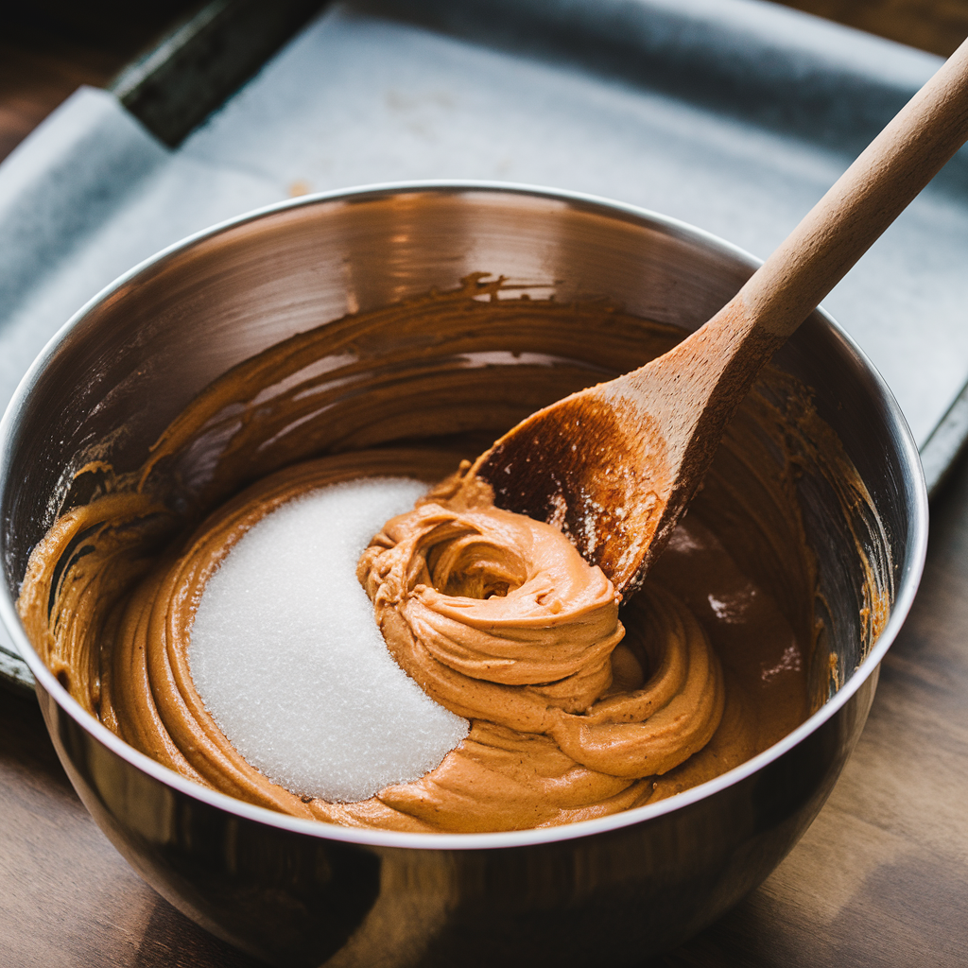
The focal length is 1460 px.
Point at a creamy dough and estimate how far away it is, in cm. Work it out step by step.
Pixel: (448, 568)
Edges: (47, 533), (878, 620)
Span in the image = √((878 − 47)² + (620 − 533)²) = 836 px
Real span ≈ 19.9 cm
Distance from the camera = focal length × real span / span in the image = 1460 × 19.9 / 836 = 34.8 cm
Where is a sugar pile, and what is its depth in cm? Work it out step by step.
Pixel: (316, 652)
Edges: (286, 505), (345, 801)
Span in the image = √((345 − 286)² + (801 − 505)²) = 302 px
Real span ≈ 6.9 cm
Distance from the camera = focal length × real span / span in the image = 1460 × 6.9 / 302 = 33.4 cm
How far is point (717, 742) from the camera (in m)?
0.335
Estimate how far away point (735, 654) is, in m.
0.358
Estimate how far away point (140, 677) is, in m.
0.333
